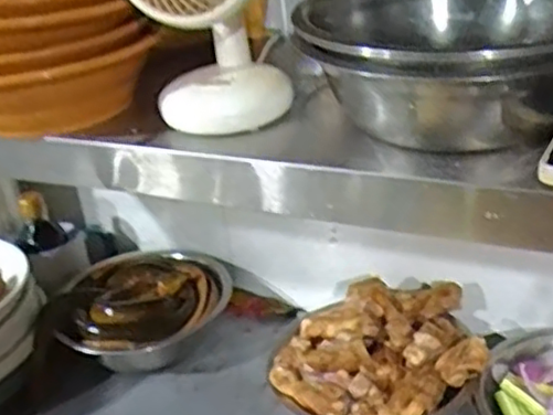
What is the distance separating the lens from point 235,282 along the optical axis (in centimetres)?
86.1

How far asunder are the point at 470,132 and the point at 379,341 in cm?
31.0

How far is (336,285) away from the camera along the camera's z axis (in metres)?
0.831

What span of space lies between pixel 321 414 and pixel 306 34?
356 millimetres

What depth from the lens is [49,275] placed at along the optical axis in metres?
0.874

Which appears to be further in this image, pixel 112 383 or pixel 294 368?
pixel 112 383

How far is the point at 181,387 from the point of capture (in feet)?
2.520

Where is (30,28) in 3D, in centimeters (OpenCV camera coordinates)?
(-14.5, -10.6, 44.3)

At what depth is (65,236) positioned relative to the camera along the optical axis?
0.888 meters

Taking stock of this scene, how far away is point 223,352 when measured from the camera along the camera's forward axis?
816mm

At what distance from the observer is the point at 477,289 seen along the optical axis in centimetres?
73.7

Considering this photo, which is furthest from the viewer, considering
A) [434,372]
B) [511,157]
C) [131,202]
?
[131,202]

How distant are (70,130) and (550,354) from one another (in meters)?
0.472

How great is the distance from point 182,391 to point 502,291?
350 mm

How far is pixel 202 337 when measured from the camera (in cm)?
83.2

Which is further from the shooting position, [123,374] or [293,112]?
[123,374]

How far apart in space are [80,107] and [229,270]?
0.374 m

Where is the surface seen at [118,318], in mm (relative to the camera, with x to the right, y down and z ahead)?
(-167, 118, 774)

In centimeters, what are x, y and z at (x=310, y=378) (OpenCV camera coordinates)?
(3.2, 15.8, 66.2)

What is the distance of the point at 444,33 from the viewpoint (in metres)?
0.491

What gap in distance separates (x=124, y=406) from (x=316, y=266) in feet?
0.851

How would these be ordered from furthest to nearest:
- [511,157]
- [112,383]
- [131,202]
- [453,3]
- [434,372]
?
1. [131,202]
2. [112,383]
3. [434,372]
4. [453,3]
5. [511,157]
